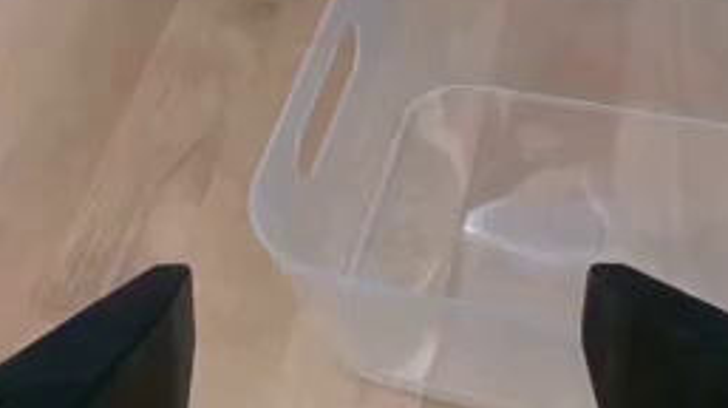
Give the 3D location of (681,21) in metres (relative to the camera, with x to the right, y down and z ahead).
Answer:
(0.120, -0.070, 0.356)

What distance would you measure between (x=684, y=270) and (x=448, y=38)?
0.420ft

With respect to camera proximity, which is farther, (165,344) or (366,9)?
(366,9)

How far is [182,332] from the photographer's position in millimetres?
98

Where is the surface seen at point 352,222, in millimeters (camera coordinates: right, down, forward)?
(-5, 6, 324)

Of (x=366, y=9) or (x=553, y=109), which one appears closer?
(x=366, y=9)

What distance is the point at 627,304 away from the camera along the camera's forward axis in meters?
0.097

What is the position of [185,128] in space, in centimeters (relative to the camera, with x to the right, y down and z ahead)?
(-7.1, -3.0, 35.7)

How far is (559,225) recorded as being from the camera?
0.316m

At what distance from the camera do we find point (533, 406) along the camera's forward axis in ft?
0.925

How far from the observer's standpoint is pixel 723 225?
31.0cm

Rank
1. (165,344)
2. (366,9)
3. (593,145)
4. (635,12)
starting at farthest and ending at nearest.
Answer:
1. (635,12)
2. (593,145)
3. (366,9)
4. (165,344)

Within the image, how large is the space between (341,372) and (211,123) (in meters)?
0.117

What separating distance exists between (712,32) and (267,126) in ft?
0.562

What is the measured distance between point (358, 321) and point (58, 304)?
0.396 feet

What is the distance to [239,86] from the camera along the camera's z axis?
0.365m

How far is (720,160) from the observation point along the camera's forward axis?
0.323m

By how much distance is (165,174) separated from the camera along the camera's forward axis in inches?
13.60

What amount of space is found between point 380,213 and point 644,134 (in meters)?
0.098

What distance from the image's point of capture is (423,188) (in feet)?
1.083

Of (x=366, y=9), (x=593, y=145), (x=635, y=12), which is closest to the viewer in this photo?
(x=366, y=9)

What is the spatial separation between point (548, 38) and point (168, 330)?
0.294 m

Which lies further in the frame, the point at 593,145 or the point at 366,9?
the point at 593,145
